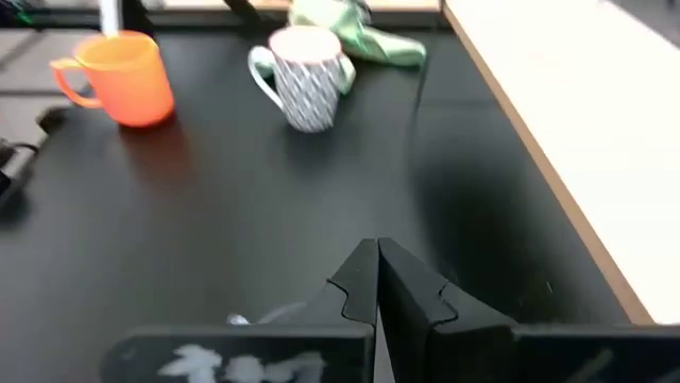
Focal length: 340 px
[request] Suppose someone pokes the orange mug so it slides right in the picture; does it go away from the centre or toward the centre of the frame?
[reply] Toward the centre
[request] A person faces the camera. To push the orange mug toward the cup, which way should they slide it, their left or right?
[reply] Left
